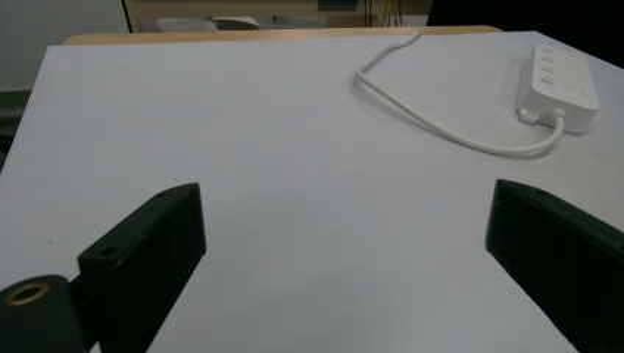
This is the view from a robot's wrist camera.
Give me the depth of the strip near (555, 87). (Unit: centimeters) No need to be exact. 35 cm.
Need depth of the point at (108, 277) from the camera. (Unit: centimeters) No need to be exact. 6 cm.
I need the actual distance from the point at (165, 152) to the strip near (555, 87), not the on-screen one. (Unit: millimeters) 400 mm.
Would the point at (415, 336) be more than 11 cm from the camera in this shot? Yes.
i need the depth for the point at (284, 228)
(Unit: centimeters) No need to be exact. 21 cm.
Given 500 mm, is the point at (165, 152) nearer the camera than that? Yes.
